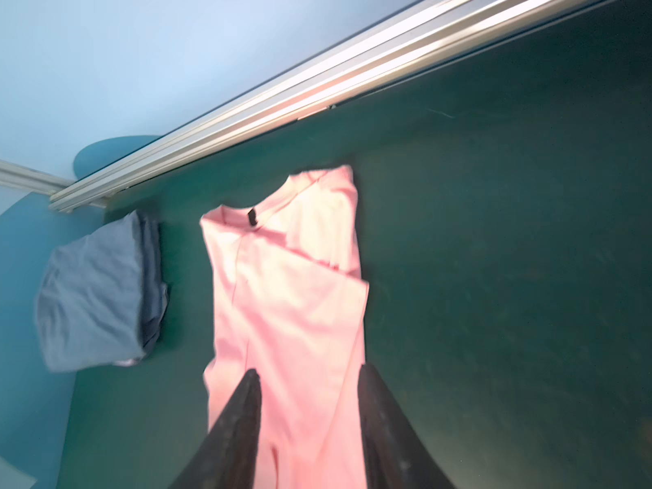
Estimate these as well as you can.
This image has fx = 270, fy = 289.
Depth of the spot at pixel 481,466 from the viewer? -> 0.220 meters.
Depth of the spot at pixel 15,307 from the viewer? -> 0.495 meters.
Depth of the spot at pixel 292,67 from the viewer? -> 0.303 meters.
